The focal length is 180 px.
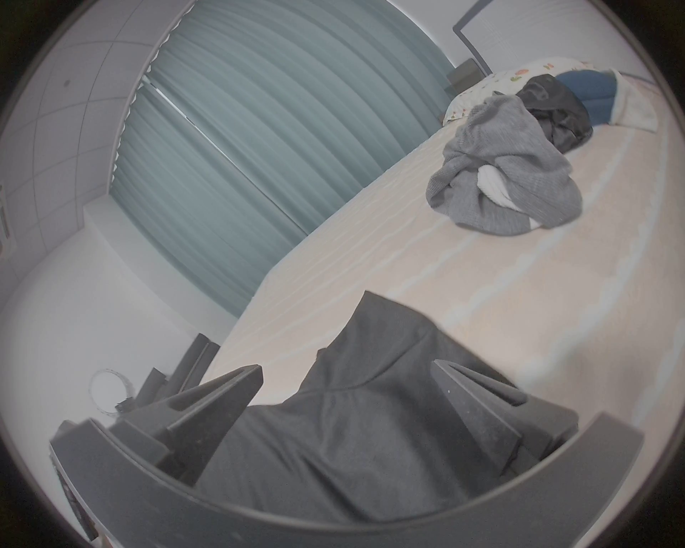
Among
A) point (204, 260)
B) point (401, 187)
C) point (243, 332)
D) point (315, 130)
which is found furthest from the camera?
point (204, 260)

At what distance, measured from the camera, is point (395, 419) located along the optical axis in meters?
0.113

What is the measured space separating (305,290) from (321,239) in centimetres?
39.0

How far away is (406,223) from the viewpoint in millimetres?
340

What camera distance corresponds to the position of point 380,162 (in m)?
1.166

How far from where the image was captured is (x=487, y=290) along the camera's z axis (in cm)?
14.0

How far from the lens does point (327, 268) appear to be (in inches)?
18.72

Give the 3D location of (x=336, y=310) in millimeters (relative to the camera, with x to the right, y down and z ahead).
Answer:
(-9, 60, 305)

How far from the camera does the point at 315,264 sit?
0.578 m

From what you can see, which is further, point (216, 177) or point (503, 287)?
point (216, 177)

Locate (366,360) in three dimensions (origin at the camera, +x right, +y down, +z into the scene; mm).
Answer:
(24, 85, 172)

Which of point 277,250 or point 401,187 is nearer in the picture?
point 401,187

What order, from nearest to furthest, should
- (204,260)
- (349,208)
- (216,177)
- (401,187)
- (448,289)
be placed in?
(448,289)
(401,187)
(349,208)
(216,177)
(204,260)

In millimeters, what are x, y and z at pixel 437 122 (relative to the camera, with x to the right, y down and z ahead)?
(672, -1067, 981)

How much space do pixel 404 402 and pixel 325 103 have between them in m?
1.496

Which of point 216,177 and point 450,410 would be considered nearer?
point 450,410

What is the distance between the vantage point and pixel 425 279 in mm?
208

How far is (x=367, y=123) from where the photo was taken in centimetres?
102.3

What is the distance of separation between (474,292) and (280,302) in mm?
532

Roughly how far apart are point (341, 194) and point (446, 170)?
116.7 centimetres

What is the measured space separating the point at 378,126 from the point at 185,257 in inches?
90.82

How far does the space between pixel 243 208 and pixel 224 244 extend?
482mm

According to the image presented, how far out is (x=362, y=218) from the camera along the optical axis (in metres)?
0.578
